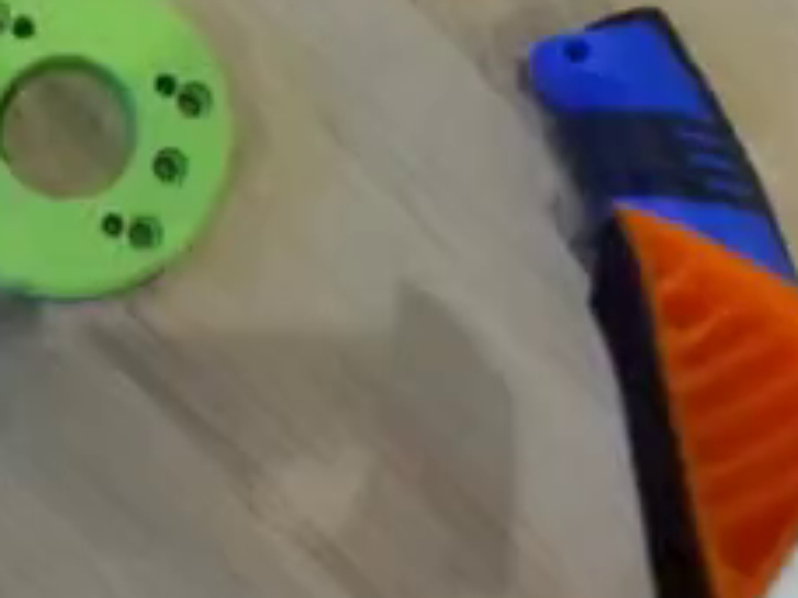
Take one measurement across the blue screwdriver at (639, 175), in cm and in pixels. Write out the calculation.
True size ≈ 4.4 cm
Opposite edges: (587, 200), (732, 132)
Apparent size = √((732 - 587)² + (200 - 132)²) = 160 px
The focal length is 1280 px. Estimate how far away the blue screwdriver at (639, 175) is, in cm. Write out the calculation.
Distance = focal length · true size / apparent size = 1280 · 4.4 / 160 = 35.2 cm
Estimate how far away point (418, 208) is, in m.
0.376
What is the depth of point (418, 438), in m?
0.369
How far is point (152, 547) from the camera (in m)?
0.349
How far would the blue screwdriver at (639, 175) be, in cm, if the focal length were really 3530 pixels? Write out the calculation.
Distance = focal length · true size / apparent size = 3530 · 4.4 / 160 = 97.1 cm
